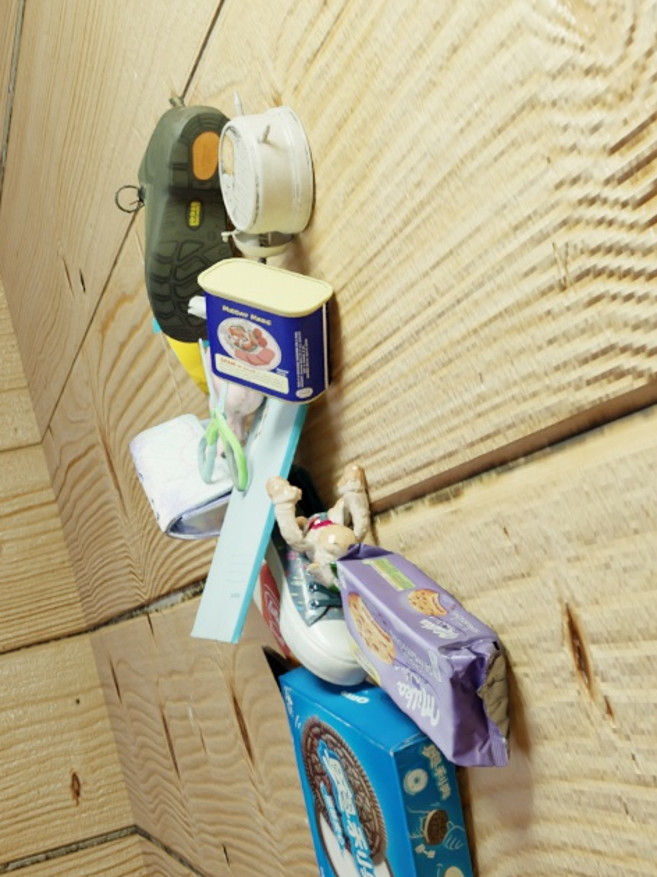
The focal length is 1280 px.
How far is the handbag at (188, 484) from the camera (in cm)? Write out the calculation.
Edges: (162, 422), (213, 538)
True size ≈ 13.4 cm
Apparent size = sqrt((213 - 162)^2 + (538 - 422)^2) = 127 px
Distance from the camera = focal length * true size / apparent size = 1280 * 13.4 / 127 = 135.1 cm
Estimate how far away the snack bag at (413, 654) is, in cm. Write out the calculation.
Edges: (336, 561), (508, 744)
True size ≈ 18.7 cm
Apparent size = sqrt((508 - 336)^2 + (744 - 561)^2) = 251 px
Distance from the camera = focal length * true size / apparent size = 1280 * 18.7 / 251 = 95.4 cm
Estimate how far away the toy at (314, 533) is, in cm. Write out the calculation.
Edges: (267, 479), (336, 587)
True size ≈ 10.7 cm
Apparent size = sqrt((336 - 267)^2 + (587 - 479)^2) = 128 px
Distance from the camera = focal length * true size / apparent size = 1280 * 10.7 / 128 = 107.0 cm
